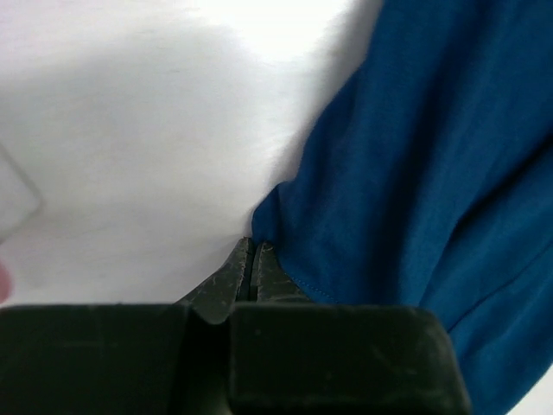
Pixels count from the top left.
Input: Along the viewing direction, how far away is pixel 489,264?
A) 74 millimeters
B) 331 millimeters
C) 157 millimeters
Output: C
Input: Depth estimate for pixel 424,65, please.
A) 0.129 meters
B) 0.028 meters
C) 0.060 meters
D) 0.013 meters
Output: A
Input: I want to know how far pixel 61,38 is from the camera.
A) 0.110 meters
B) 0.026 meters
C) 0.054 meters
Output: A
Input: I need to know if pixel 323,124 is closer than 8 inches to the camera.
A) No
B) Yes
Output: B
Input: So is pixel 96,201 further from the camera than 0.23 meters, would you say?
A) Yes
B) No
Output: B
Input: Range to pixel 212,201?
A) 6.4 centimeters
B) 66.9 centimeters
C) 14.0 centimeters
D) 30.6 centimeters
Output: C
